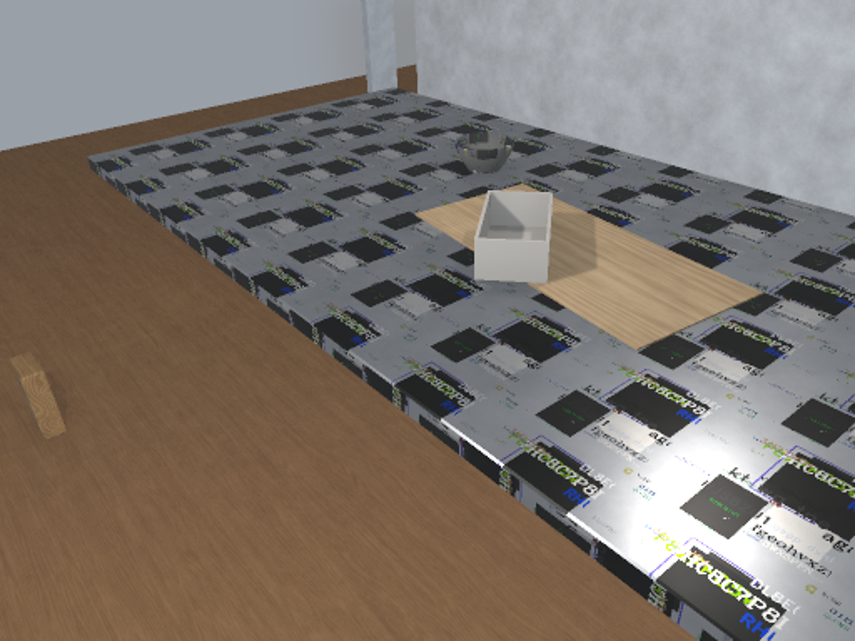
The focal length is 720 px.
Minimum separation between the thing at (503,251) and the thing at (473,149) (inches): 7.7
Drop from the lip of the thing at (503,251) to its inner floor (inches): 1.9
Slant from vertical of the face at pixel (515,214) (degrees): 0
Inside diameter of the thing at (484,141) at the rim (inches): 3.5
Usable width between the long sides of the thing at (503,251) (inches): 3.1
